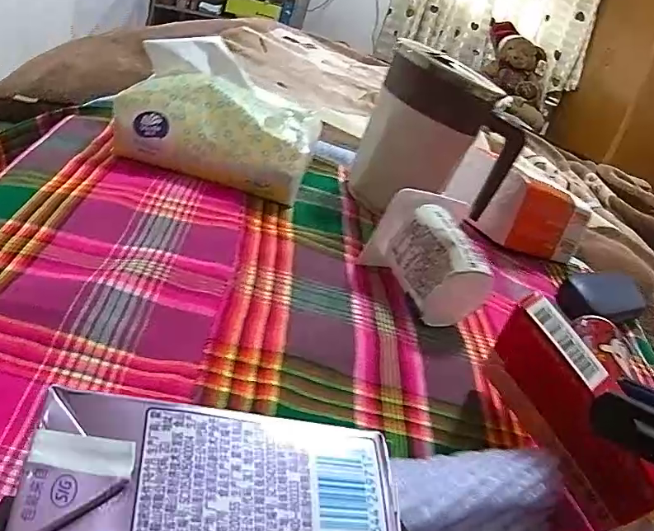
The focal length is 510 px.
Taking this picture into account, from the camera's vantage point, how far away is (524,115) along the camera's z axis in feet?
7.90

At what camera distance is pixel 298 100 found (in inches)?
33.71

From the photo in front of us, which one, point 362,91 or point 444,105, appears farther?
point 362,91

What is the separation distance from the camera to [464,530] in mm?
160

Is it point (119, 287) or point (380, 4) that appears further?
point (380, 4)

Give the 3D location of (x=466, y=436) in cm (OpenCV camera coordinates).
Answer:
(6.9, 7.7, 22.7)

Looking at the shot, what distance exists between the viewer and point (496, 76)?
8.118 ft

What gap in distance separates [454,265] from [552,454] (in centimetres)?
11.1

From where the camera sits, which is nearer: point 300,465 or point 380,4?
point 300,465

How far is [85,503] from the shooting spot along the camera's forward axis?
0.07 metres

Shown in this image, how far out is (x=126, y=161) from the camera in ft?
1.08

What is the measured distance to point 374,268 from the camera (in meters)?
0.32

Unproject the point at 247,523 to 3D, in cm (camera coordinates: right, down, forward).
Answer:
(-1.2, 4.2, 7.6)

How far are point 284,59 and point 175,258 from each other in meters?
1.02

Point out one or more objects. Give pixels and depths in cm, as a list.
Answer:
- plaid tabletop (70, 318): 18.8 cm

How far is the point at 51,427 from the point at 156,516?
1.03 inches

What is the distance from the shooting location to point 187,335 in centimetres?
20.8

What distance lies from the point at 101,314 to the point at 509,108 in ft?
8.43
